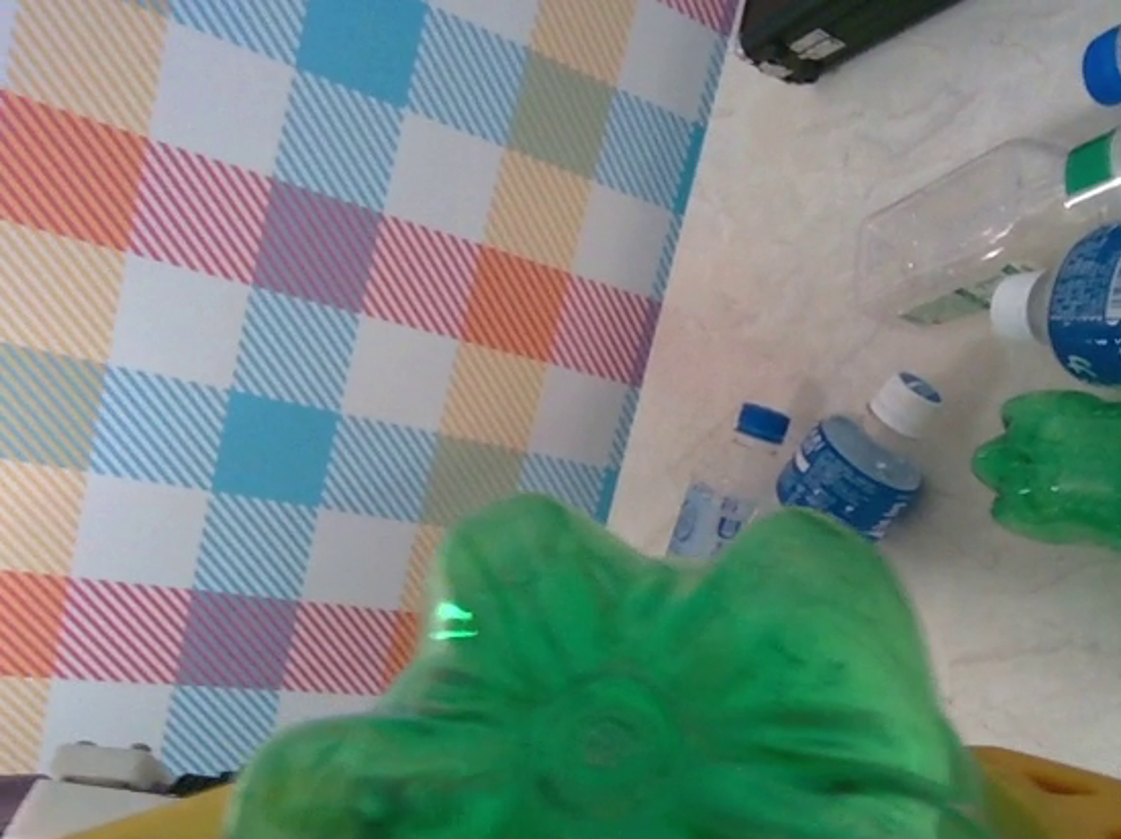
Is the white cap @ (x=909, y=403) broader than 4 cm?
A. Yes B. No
B
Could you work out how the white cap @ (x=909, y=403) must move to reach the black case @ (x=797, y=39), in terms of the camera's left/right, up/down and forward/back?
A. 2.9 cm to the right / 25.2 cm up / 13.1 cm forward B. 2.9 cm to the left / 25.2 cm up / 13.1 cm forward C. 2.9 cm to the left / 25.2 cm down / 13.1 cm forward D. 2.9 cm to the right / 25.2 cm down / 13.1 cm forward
B
